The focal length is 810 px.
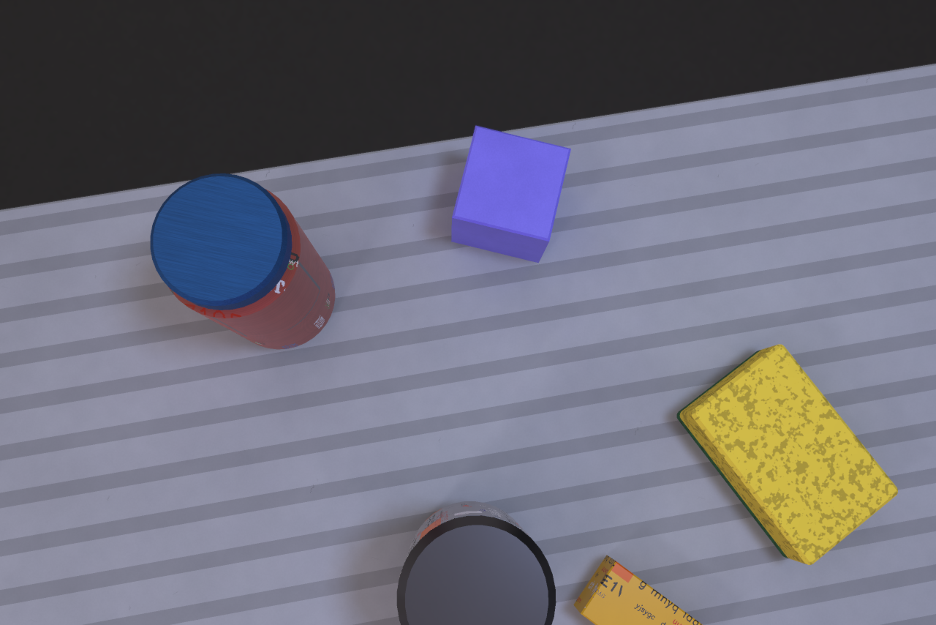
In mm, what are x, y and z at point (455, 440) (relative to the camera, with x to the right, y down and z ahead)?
(-8, 78, 493)

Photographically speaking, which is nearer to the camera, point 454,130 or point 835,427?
point 835,427

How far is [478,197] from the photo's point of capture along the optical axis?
18.11 inches

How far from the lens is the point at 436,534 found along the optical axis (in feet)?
1.242

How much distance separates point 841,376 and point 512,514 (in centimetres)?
22.1

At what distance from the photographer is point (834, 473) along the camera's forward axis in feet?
1.517

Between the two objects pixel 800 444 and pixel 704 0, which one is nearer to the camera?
pixel 800 444

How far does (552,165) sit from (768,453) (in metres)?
0.205

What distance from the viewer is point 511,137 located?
46.6 centimetres

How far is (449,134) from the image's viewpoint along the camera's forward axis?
4.530ft

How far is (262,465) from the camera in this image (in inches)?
19.21

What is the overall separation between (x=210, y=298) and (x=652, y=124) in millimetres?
313

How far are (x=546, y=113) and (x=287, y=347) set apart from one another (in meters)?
1.002

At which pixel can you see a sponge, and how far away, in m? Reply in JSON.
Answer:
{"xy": [787, 454], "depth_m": 0.463}

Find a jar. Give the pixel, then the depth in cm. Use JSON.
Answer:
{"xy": [242, 261], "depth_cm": 35.9}

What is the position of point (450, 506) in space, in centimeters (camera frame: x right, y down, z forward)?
(-1.0, 11.2, 47.0)

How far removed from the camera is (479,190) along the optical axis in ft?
1.511

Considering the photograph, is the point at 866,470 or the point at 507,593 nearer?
the point at 507,593

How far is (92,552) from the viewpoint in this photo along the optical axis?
0.477 metres
